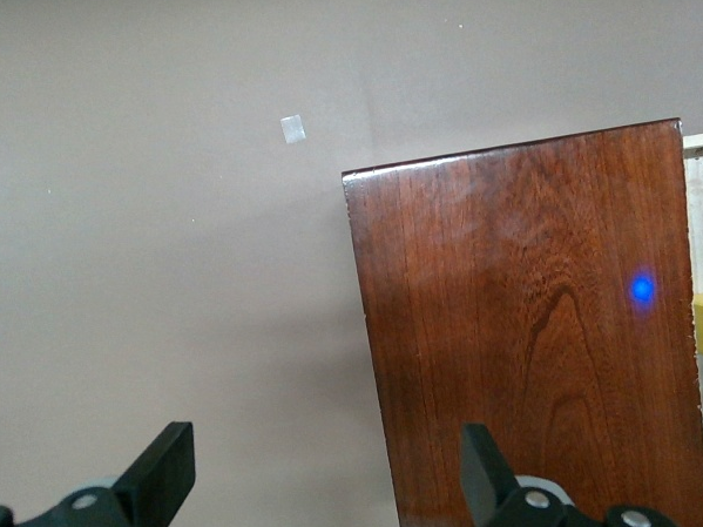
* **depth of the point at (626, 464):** 367 mm
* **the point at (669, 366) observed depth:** 355 mm
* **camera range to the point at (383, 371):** 364 mm
